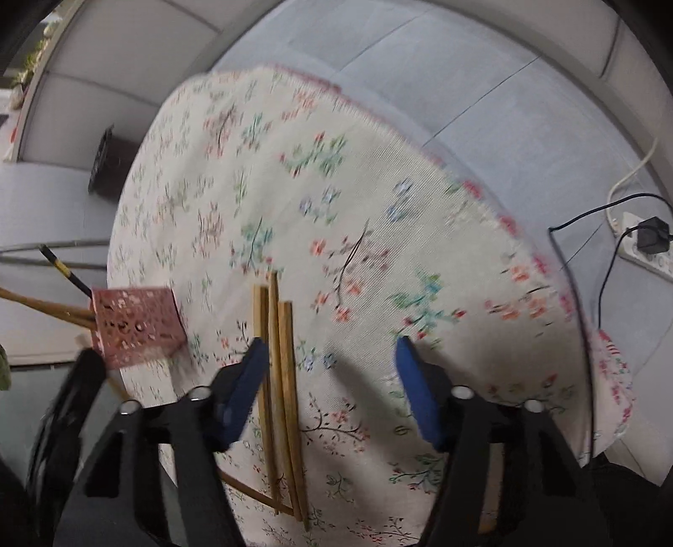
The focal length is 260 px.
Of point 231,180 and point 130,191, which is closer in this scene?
point 231,180

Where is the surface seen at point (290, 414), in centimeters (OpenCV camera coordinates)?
(-3.0, 10.0, 17.0)

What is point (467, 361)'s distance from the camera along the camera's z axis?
118mm

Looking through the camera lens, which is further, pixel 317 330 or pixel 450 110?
pixel 450 110

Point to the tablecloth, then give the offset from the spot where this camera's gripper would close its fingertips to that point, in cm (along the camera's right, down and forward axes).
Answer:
(358, 189), offset (1.4, -8.9, 1.9)

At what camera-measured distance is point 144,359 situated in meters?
0.229

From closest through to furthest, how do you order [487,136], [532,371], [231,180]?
[532,371], [231,180], [487,136]

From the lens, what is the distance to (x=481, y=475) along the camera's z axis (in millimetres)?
41

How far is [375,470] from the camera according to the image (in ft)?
0.463

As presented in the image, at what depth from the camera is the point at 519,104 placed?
288 mm

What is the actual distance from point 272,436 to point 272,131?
0.253 m

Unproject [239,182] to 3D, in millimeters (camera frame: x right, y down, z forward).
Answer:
(-79, -82, 201)

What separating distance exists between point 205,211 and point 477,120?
440mm

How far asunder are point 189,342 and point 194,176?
0.178m

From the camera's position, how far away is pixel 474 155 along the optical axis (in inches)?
13.44

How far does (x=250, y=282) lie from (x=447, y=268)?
0.455ft

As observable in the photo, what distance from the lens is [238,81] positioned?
9.10 inches

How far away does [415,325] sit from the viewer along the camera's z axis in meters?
0.133
